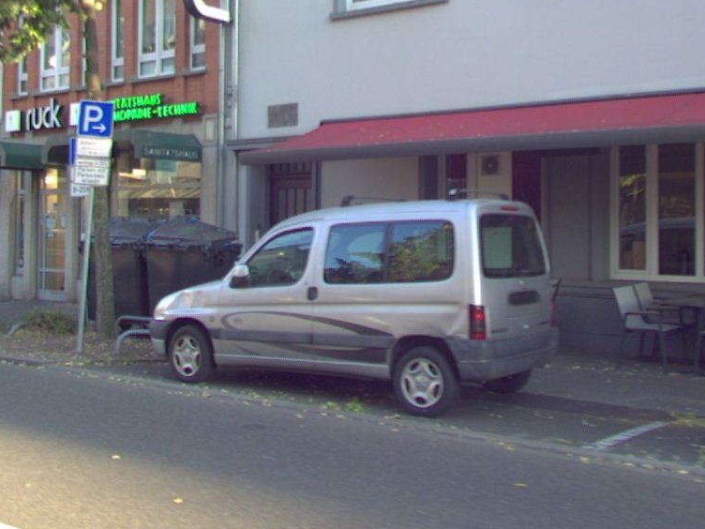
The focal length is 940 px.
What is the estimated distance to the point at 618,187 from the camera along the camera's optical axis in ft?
37.8

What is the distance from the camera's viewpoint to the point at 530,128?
10491 millimetres

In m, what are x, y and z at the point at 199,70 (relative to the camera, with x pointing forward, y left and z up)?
(15.86, 2.61, 3.21)

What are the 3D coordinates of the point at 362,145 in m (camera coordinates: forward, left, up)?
(11.27, -0.12, 1.40)

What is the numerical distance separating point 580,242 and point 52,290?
1172 centimetres

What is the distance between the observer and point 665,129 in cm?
898

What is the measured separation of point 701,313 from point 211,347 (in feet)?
18.4

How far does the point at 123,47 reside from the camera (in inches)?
668

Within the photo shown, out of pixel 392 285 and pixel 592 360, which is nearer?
pixel 392 285

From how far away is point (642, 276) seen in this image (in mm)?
11369

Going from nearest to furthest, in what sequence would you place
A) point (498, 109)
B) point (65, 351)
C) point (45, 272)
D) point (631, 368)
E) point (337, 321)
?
point (337, 321), point (631, 368), point (65, 351), point (498, 109), point (45, 272)

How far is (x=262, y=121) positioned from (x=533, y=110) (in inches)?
198

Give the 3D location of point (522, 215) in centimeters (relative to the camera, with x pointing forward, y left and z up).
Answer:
(816, -150, 42)

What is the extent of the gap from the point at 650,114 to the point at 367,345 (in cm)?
414

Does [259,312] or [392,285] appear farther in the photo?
[259,312]

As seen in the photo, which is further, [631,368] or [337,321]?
[631,368]

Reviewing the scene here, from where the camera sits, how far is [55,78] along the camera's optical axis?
1831 centimetres

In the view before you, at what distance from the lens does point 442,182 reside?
13.1m

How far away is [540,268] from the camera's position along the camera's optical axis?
8196mm

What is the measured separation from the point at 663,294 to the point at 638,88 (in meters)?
2.41

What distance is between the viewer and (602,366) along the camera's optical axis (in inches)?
412

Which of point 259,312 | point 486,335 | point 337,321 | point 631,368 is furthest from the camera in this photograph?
point 631,368

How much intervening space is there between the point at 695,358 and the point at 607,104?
3049 mm
